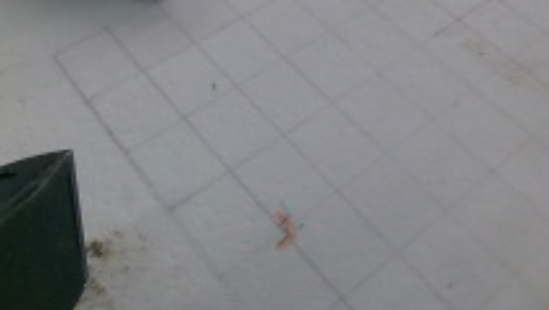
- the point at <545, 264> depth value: 14.7 cm
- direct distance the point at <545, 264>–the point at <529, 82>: 6.3 cm
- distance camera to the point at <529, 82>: 18.1 cm
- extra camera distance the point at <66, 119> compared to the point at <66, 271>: 7.8 cm
